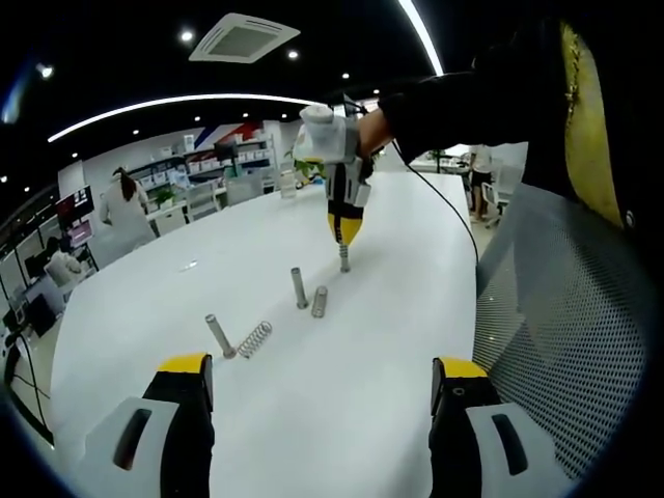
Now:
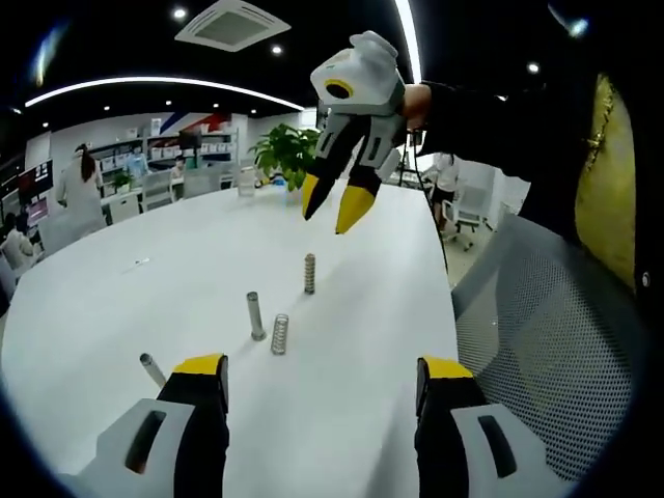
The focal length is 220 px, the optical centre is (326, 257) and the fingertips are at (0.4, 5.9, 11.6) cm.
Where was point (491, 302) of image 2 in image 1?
[511, 272]
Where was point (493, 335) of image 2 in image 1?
[512, 302]
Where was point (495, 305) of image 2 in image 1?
[514, 275]
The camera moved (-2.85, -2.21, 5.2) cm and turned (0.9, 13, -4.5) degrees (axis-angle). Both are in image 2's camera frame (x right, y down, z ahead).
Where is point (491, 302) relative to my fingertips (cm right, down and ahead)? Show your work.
Same point in image 1: (511, 272)
Lens distortion: too large to triangulate
Estimated depth ≈ 24.5 cm
Right of the camera ≈ 23.5 cm
Down from the camera ≈ 6.4 cm
From the fingertips = (right, down, depth) - fingertips = (23.5, 6.4, 24.5) - (0.4, 5.9, 11.6) = (23.1, 0.5, 12.9) cm
Is that point where the fingertips would close? no
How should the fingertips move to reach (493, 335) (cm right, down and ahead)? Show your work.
Same point in image 1: (512, 302)
Lens distortion: significant, but it mostly cancels in the depth
With the camera's turn undone = (512, 302) rotated by (-0.9, -13, 4.5) degrees = (436, 310)
Disparity in x = 436 - 493 = -57 px
Pixels from centre = 436 - 326 = 110 px
Depth = (focal length × move right - pixels from centre × move ahead) / disparity = (220 × (-2.85) - 110 × 5.2) / (-57) = (-627 - 572) / (-57) = -1199 / (-57) = 21.0 cm
Right of the camera ≈ 21.5 cm
Down from the camera ≈ 10.1 cm
From the fingertips = (right, down, depth) - fingertips = (21.5, 10.1, 21.0) - (0.4, 5.9, 11.6) = (21.1, 4.2, 9.4) cm
Is that point where the fingertips would close? no
